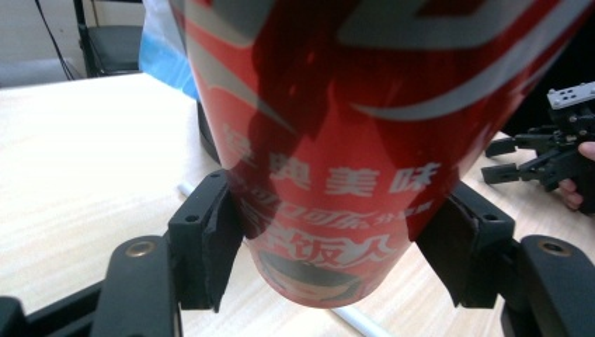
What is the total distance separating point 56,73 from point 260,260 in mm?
1759

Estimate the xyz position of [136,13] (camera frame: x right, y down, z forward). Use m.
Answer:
(-0.676, -0.653, 1.268)

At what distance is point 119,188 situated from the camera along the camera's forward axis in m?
0.278

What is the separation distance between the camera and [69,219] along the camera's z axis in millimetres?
243

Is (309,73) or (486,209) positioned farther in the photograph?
(486,209)

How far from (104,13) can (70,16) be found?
12.2cm

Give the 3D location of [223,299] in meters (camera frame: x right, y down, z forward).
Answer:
(-0.054, 0.095, 0.220)

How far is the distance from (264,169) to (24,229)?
0.882ft

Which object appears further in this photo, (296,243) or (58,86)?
(58,86)

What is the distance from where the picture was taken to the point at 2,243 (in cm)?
21.8

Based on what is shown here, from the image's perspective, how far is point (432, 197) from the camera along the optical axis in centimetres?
6.2

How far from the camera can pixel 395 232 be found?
2.70 inches

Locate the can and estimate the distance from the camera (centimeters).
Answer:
(365,141), 4.6 centimeters

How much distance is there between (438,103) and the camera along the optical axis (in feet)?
0.136

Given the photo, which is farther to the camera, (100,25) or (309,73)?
(100,25)

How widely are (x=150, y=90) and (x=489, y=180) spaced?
0.474 m

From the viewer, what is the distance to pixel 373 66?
1.48 inches

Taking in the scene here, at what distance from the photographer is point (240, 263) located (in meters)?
0.246
